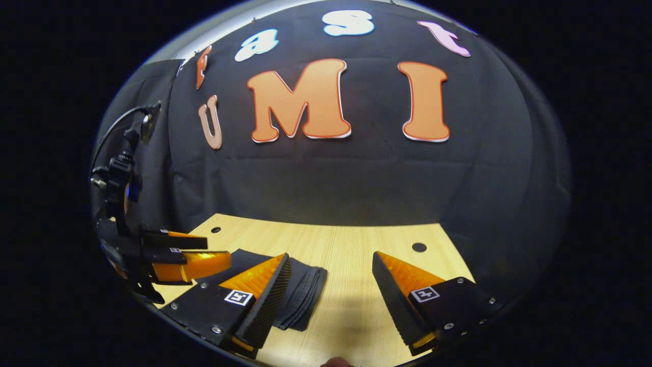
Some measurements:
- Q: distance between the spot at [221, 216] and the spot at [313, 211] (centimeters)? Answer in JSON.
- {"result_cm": 52.8}
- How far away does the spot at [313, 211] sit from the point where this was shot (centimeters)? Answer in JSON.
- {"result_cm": 64.1}
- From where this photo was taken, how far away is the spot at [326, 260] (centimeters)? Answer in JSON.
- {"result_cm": 45.9}
